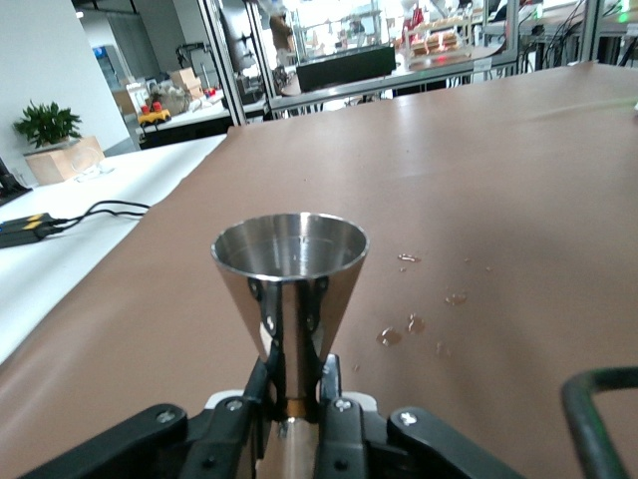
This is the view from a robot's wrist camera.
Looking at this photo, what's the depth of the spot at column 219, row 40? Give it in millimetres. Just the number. 1274
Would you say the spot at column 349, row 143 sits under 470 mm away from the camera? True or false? False.
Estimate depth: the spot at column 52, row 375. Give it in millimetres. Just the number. 386
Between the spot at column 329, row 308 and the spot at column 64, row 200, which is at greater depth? spot at column 64, row 200
